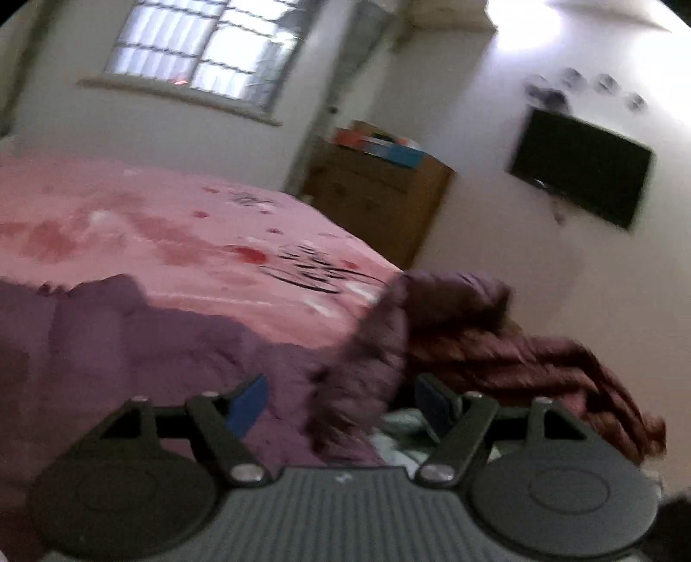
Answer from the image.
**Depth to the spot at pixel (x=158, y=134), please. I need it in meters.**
1.681 m or so.

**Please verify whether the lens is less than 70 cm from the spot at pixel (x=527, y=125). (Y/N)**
N

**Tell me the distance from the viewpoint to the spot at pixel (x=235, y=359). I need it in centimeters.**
I'd estimate 32.9 cm.

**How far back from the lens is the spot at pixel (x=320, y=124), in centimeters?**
220.9 cm or so.

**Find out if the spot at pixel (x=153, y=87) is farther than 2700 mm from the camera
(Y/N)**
N

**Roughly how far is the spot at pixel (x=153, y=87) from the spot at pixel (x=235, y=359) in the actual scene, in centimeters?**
That's roughly 214.8 cm.

